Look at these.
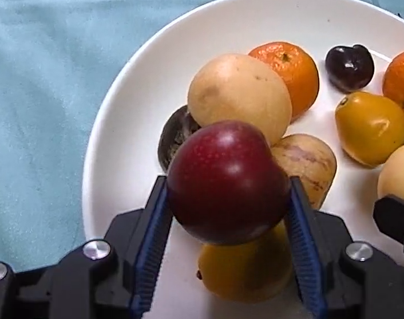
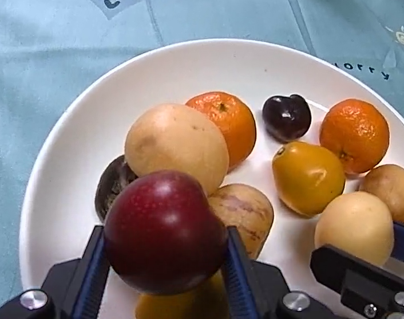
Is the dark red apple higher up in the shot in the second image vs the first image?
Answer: no
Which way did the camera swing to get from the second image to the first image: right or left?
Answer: left
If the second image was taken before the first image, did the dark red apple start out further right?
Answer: no
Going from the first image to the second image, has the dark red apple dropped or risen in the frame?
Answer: dropped
